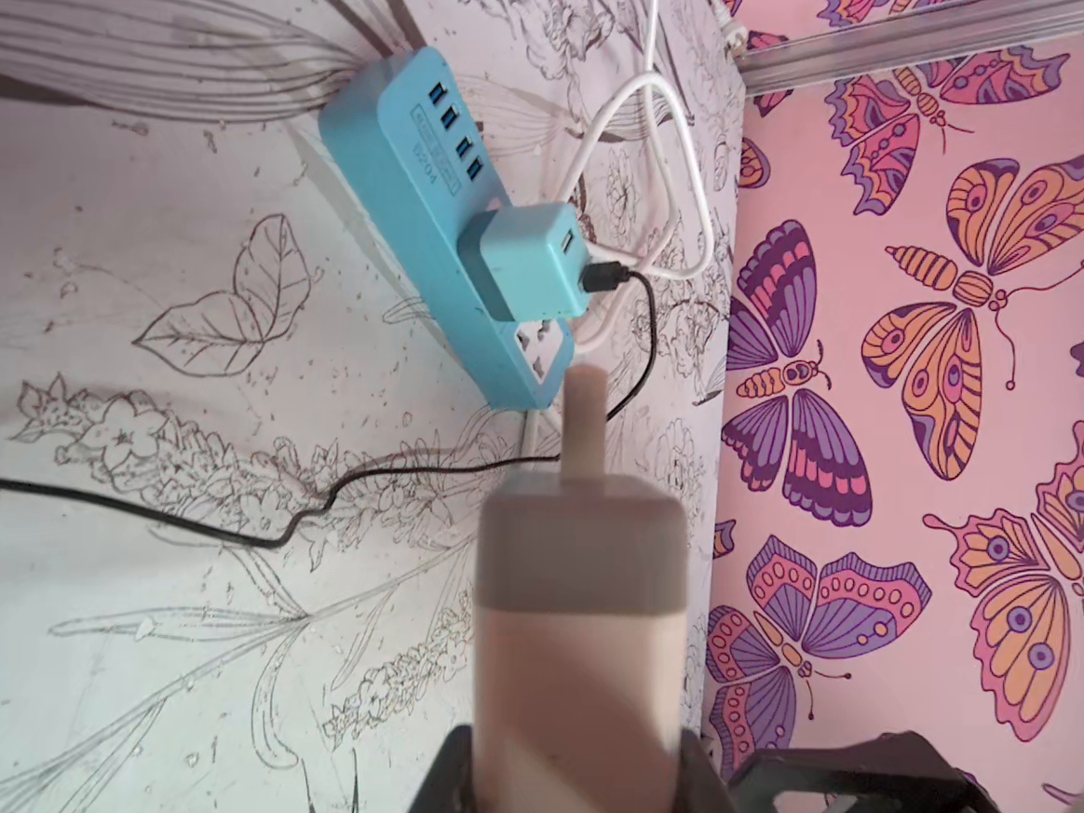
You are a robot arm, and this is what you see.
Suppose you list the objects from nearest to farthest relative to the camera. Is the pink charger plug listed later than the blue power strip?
no
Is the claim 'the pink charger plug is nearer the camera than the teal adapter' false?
no
